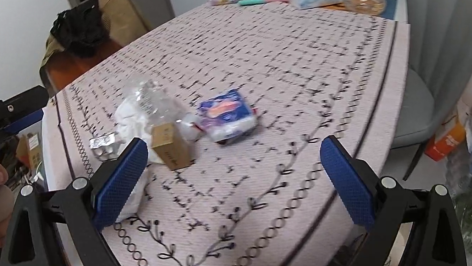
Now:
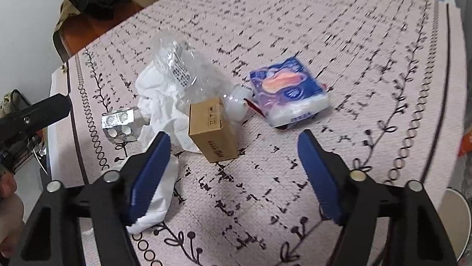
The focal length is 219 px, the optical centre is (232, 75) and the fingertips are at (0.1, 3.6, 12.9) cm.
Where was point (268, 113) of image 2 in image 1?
[208, 132]
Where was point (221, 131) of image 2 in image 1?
[172, 145]
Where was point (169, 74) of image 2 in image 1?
[138, 107]
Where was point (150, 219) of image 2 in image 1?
[126, 212]
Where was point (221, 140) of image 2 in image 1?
[175, 152]
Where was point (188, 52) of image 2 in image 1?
[153, 89]
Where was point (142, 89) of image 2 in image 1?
[121, 118]
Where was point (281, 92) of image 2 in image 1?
[220, 116]
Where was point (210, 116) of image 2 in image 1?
[165, 135]
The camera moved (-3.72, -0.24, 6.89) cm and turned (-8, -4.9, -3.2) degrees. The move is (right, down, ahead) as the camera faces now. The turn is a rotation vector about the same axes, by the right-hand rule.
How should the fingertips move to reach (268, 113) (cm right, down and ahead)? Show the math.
Match in image 1: (208, 132)
Lens distortion: small
Without the rotation = (208, 132) rotated by (8, 4.9, 3.2) degrees = (225, 99)
Disparity in x = 225 - 268 = -43 px
Pixels from centre = 225 - 232 = -7 px
Depth = (focal length * move right - pixels from centre * move ahead) / disparity = (219 * (-3.72) - (-7) * 6.89) / (-43) = (-814.68 - (-48.23)) / (-43) = -766.45 / (-43) = 17.8 cm
Right of the camera = (x - centre x) * depth / focal length = (268 - 232) * 17.8 / 219 = 2.9 cm
Down from the camera = (y - centre y) * depth / focal length = (113 - 75) * 17.8 / 219 = 3.1 cm
From the fingertips = (right, down, depth) - fingertips = (2.9, 3.1, 17.8) - (0.1, 3.6, 12.9) = (2.8, -0.5, 4.9) cm
Would the fingertips close on that exact spot? no
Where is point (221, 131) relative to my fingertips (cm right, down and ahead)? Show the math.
Match in image 1: (172, 145)
Lens distortion: too large to triangulate
Estimated depth: about 15.1 cm
Right of the camera = (x - centre x) * depth / focal length = (221 - 232) * 15.1 / 219 = -0.8 cm
Down from the camera = (y - centre y) * depth / focal length = (131 - 75) * 15.1 / 219 = 3.9 cm
From the fingertips = (right, down, depth) - fingertips = (-0.8, 3.9, 15.1) - (0.1, 3.6, 12.9) = (-0.9, 0.3, 2.2) cm
Would the fingertips close on that exact spot? no
